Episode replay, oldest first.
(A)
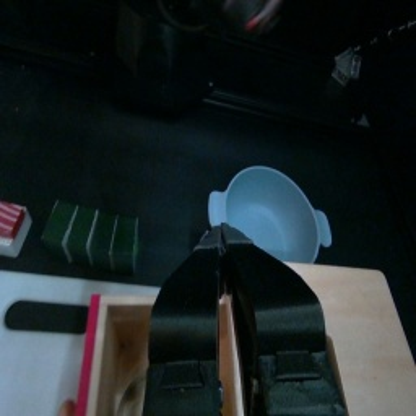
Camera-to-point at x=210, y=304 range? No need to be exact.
about 8 centimetres
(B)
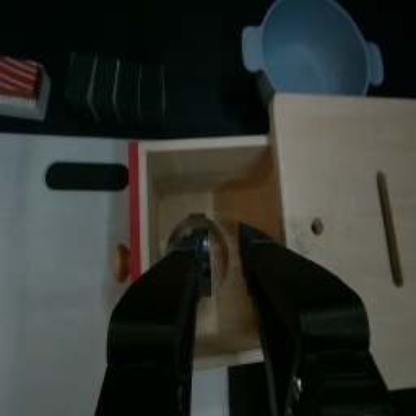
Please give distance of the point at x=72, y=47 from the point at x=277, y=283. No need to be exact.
about 28 centimetres
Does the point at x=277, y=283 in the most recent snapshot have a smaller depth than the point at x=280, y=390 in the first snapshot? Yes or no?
no
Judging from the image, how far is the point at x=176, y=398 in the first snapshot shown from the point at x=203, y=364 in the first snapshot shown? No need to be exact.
about 1 centimetre
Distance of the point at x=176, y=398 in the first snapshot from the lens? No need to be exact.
about 6 centimetres
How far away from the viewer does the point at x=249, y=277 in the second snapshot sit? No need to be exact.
about 13 centimetres
